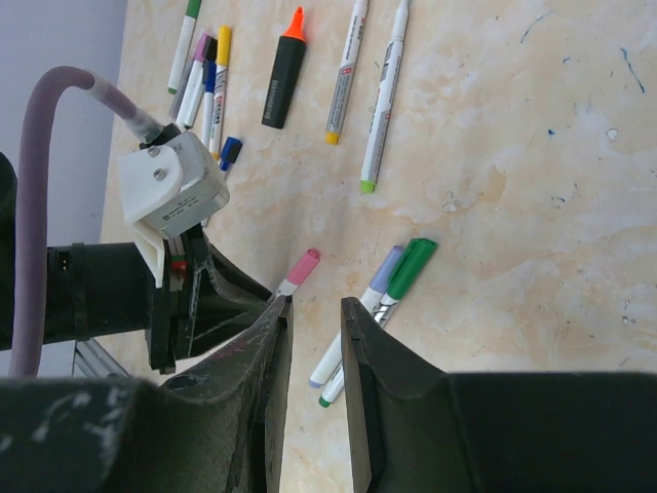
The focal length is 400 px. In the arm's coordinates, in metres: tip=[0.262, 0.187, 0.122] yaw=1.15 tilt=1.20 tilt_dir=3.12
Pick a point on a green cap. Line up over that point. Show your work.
Green cap: at (421, 249)
Spot straight below the gripper: (459, 308)
Gap right in the picture: about -0.018 m
Gap up in the picture: about 0.035 m
Picture right, in the arm's axes = (cos(yaw), sin(yaw)) = (cos(1.15), sin(1.15)) = (0.408, 0.913)
Picture up, in the arm's axes = (-sin(yaw), cos(yaw)) = (-0.913, 0.408)
Move = gap right * picture right + gap up * picture up = -0.018 * (0.408, 0.913) + 0.035 * (-0.913, 0.408) = (-0.039, -0.002) m
New position = tip + move = (0.262, 0.187) + (-0.039, -0.002) = (0.223, 0.185) m
Distance to move = sqrt((-0.039)^2 + (-0.002)^2) = 0.039 m
Lined up to begin with (within 0.02 m)? 0.039 >= 0.02, so no
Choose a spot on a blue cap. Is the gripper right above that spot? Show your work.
Blue cap: at (380, 282)
Spot straight below the gripper: (459, 308)
Gap right in the picture: about -0.048 m
Gap up in the picture: about 0.017 m
Picture right, in the arm's axes = (cos(yaw), sin(yaw)) = (cos(1.15), sin(1.15)) = (0.408, 0.913)
Picture up, in the arm's axes = (-sin(yaw), cos(yaw)) = (-0.913, 0.408)
Move = gap right * picture right + gap up * picture up = -0.048 * (0.408, 0.913) + 0.017 * (-0.913, 0.408) = (-0.035, -0.037) m
New position = tip + move = (0.262, 0.187) + (-0.035, -0.037) = (0.227, 0.150) m
Distance to move = sqrt((-0.035)^2 + (-0.037)^2) = 0.051 m
Lined up (within 0.02 m)? 0.051 >= 0.02, so no
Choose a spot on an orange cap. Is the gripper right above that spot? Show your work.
Orange cap: at (295, 31)
Spot straight below the gripper: (459, 308)
Gap right in the picture: about -0.121 m
Gap up in the picture: about 0.226 m
Picture right, in the arm's axes = (cos(yaw), sin(yaw)) = (cos(1.15), sin(1.15)) = (0.408, 0.913)
Picture up, in the arm's axes = (-sin(yaw), cos(yaw)) = (-0.913, 0.408)
Move = gap right * picture right + gap up * picture up = -0.121 * (0.408, 0.913) + 0.226 * (-0.913, 0.408) = (-0.256, -0.018) m
New position = tip + move = (0.262, 0.187) + (-0.256, -0.018) = (0.006, 0.169) m
Distance to move = sqrt((-0.256)^2 + (-0.018)^2) = 0.257 m
Lined up (within 0.02 m)? 0.257 >= 0.02, so no
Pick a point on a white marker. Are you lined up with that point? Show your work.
White marker: at (395, 48)
Spot straight below the gripper: (459, 308)
Gap right in the picture: about -0.028 m
Gap up in the picture: about 0.167 m
Picture right, in the arm's axes = (cos(yaw), sin(yaw)) = (cos(1.15), sin(1.15)) = (0.408, 0.913)
Picture up, in the arm's axes = (-sin(yaw), cos(yaw)) = (-0.913, 0.408)
Move = gap right * picture right + gap up * picture up = -0.028 * (0.408, 0.913) + 0.167 * (-0.913, 0.408) = (-0.164, 0.043) m
New position = tip + move = (0.262, 0.187) + (-0.164, 0.043) = (0.098, 0.230) m
Distance to move = sqrt((-0.164)^2 + 0.043^2) = 0.170 m
Lined up (within 0.02 m)? 0.170 >= 0.02, so no
